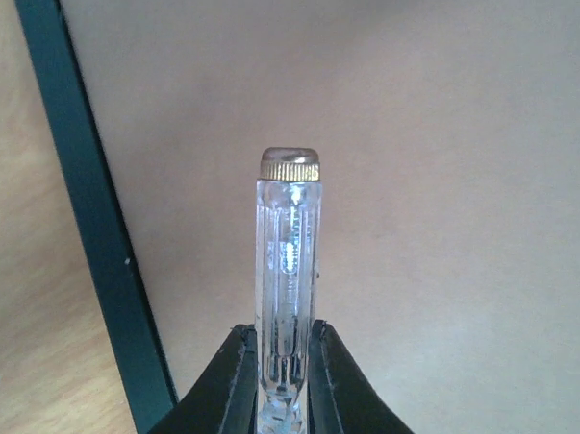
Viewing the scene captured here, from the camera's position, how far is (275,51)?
19.5cm

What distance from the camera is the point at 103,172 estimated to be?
0.176 meters

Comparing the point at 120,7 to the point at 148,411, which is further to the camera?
the point at 120,7

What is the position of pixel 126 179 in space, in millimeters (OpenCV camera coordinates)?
(-79, -18, 180)

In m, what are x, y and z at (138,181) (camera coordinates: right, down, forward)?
(-0.073, -0.017, 0.180)

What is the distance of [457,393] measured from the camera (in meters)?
0.186

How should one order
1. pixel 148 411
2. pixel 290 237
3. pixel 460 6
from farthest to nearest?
pixel 460 6
pixel 148 411
pixel 290 237

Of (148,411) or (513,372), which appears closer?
(148,411)

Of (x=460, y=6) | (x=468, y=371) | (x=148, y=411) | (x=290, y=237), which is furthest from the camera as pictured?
(x=460, y=6)

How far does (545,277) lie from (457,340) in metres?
0.059

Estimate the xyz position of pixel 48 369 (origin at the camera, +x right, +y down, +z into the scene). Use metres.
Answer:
(-0.120, 0.076, 0.183)

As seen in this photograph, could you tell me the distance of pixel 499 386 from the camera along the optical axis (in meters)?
0.189

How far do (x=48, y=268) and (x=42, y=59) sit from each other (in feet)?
0.342

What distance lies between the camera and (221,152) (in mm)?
186

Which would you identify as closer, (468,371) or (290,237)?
(290,237)

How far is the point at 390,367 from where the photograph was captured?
0.602ft

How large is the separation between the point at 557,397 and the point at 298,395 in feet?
0.586

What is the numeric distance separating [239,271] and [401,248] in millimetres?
81

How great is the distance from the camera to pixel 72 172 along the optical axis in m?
0.174

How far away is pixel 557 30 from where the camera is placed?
213mm

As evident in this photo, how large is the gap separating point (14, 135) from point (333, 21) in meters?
0.179

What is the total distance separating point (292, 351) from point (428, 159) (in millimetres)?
146

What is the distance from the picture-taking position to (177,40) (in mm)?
190
